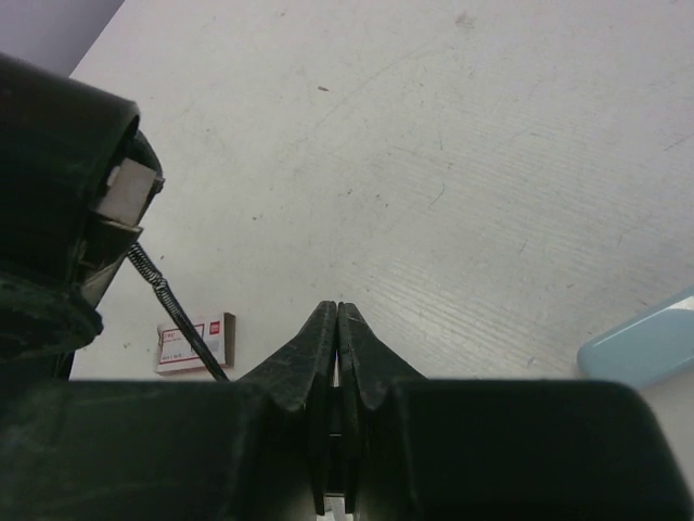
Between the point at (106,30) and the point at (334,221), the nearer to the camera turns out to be the point at (334,221).
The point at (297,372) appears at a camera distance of 3.3 in.
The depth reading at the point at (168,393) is 1.3 in.
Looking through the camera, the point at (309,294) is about 12.3 in away.
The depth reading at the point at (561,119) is 11.3 in.
